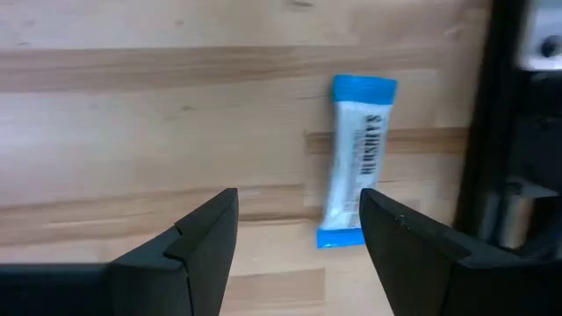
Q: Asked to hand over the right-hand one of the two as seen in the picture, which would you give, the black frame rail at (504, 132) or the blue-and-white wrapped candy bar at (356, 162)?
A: the black frame rail
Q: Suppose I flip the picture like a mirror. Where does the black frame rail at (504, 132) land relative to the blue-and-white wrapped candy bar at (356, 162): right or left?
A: left
